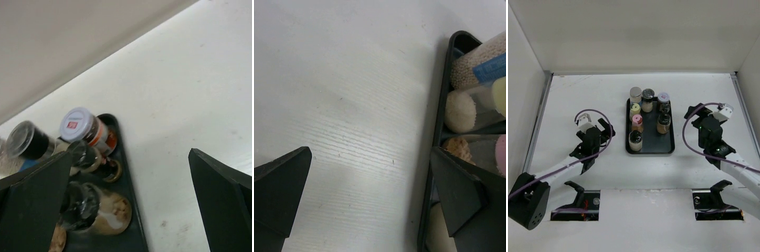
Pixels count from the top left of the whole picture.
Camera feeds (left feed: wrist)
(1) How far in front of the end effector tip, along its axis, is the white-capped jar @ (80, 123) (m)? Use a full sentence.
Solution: The forward offset of the white-capped jar @ (80, 123) from the gripper's fingertips along the gripper's pointing direction is 0.138 metres.
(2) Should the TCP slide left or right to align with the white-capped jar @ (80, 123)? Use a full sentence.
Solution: Measured against the claw, the white-capped jar @ (80, 123) lies left.
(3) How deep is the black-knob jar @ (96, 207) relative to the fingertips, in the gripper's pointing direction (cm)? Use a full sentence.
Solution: Ignoring sideways offset, the black-knob jar @ (96, 207) is ahead of the fingertips along the gripper's axis by 0.5 centimetres.
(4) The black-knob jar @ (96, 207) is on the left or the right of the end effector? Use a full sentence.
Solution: To line up with the black-knob jar @ (96, 207), the gripper must shift left.
